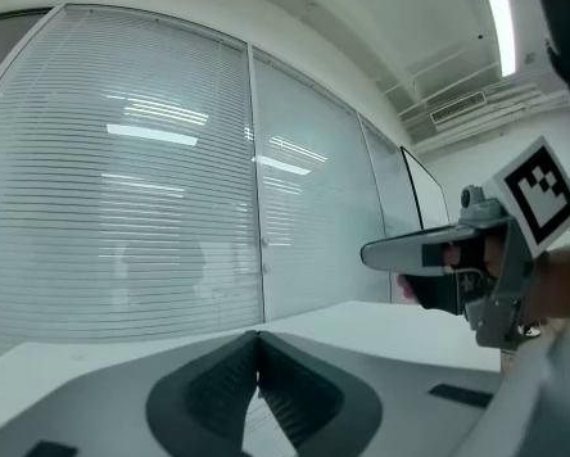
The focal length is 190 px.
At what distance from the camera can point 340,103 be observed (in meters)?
1.427

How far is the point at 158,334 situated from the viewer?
41.6cm

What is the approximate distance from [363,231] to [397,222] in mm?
629

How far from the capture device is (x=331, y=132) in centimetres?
119.1

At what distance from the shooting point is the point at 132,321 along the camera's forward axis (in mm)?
381

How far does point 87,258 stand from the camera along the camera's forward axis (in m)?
0.339

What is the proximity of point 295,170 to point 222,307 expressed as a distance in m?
0.662

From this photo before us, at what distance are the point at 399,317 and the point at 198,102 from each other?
41.35 inches

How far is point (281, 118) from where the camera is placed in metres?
0.910

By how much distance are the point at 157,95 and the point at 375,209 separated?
1399mm

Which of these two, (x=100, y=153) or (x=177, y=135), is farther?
(x=177, y=135)

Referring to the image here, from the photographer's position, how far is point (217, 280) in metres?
0.561

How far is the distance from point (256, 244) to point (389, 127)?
242.6 centimetres

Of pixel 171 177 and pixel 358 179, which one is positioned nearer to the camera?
pixel 171 177

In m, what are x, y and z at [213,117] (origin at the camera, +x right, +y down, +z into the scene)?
(-0.267, -0.442, 0.667)

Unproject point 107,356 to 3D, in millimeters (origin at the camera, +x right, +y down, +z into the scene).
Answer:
(-382, 288, 268)

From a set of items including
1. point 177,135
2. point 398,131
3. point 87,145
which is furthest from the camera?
point 398,131

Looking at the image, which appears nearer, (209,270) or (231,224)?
(209,270)

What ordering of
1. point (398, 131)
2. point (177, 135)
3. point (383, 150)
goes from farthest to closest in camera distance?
point (398, 131) > point (383, 150) > point (177, 135)

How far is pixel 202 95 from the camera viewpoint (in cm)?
65.4

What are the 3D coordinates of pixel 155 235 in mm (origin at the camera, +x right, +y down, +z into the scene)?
(-362, 18, 471)

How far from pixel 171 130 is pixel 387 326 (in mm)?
914

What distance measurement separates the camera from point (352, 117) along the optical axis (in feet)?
4.893
